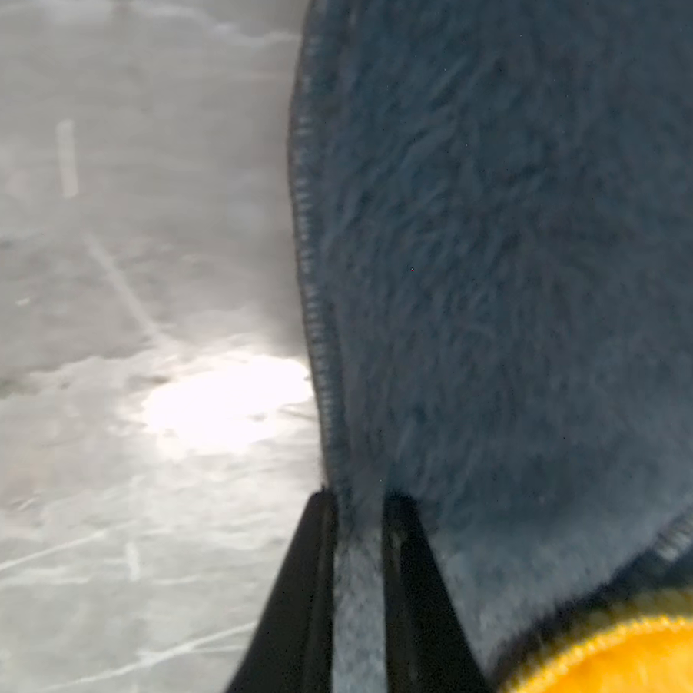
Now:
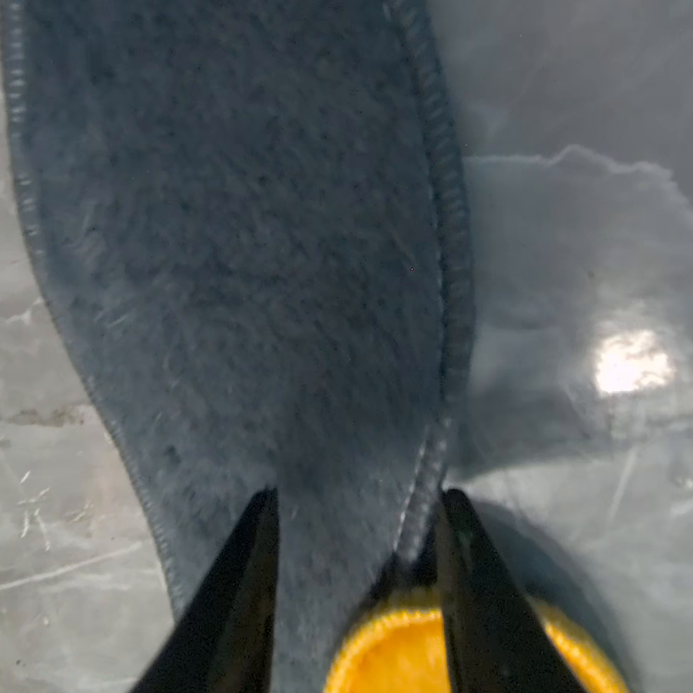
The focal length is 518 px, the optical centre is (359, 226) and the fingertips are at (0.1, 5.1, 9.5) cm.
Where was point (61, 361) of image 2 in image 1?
[12, 316]
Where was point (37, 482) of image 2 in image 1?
out of view
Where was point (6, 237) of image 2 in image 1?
out of view
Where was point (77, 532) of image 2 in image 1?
[23, 522]
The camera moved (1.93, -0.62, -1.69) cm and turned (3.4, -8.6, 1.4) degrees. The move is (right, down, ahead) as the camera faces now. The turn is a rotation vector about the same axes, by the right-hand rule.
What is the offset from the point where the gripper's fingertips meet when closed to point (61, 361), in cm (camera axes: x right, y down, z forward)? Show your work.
Match in image 1: (12, 316)
Lens distortion: small
Corrected for the turn = (12, 316) rotated by (-3.4, 8.6, -1.4) degrees = (114, 346)
Shift in x = 114 − 61 = 53 px
Pixels from centre = 114 − 359 = -245 px
Depth = (focal length × move right − pixels from centre × move ahead) / shift = (518 × 1.93 − (-245) × (-1.69)) / 53 = (999.74 − 414.05) / 53 = 585.69 / 53 = 11.1 cm
Right of the camera ≈ -6.4 cm
Down from the camera ≈ 2.7 cm
Offset = (right, down, depth) − fingertips = (-6.4, 2.7, 11.1) − (0.1, 5.1, 9.5) = (-6.5, -2.4, 1.6) cm
Would the fingertips close on that exact spot? no
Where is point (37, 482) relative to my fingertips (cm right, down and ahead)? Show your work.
Match in image 1: out of view, so can't triangulate
Estimated depth ≈ 13.0 cm
Right of the camera ≈ -8.1 cm
Down from the camera ≈ 6.0 cm
Offset = (right, down, depth) − fingertips = (-8.1, 6.0, 13.0) − (0.1, 5.1, 9.5) = (-8.2, 0.9, 3.5) cm
Would the fingertips close on that exact spot? no
